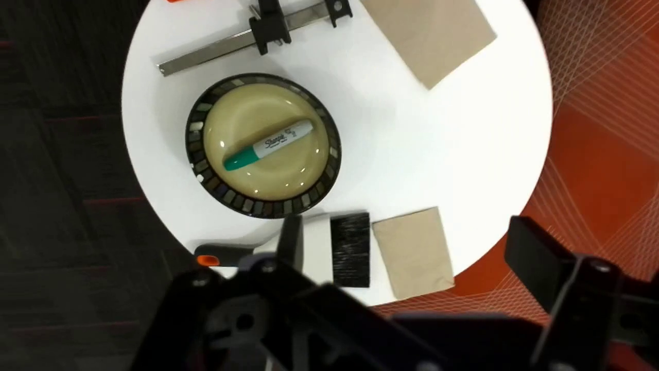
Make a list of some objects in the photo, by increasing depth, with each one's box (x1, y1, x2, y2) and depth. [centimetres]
brown paper napkin: [362, 0, 496, 89], 48.0 cm
beige bowl: [186, 74, 341, 218], 50.1 cm
teal Sharpie marker: [224, 120, 313, 171], 52.0 cm
black bristle brush: [331, 212, 370, 288], 61.0 cm
brown paper napkin: [373, 207, 454, 299], 64.4 cm

